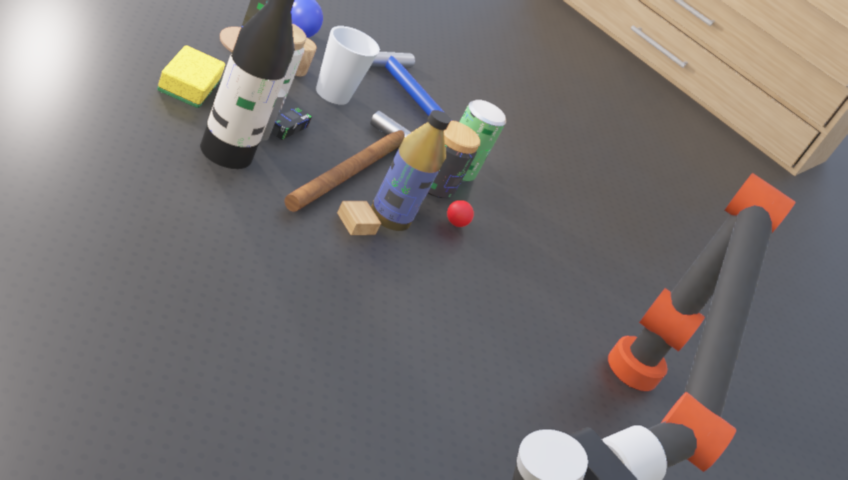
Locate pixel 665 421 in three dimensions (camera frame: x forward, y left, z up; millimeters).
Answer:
(1053, -265, -199)

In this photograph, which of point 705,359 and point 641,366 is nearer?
point 705,359

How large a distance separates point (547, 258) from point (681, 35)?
1.071 m

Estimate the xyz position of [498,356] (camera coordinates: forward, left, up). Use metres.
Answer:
(1.263, -0.098, -0.154)

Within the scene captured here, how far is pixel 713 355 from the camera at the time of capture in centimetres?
109.5

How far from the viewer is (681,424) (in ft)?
3.411

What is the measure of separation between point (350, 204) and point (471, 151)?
8.79 inches

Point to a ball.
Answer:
(460, 213)

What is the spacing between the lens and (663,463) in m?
1.002

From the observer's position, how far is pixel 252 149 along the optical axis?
1.333 m

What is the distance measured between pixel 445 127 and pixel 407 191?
107 mm

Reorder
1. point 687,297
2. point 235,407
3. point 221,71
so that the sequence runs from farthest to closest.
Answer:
point 221,71
point 687,297
point 235,407

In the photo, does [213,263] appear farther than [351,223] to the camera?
No

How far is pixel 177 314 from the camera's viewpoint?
3.545ft

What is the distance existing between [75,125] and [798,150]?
1.627 meters

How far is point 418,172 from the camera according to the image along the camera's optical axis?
52.19 inches

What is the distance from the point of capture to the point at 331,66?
5.109ft

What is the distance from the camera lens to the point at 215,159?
1326mm

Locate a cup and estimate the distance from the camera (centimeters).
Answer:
[345, 64], 154.5 centimeters
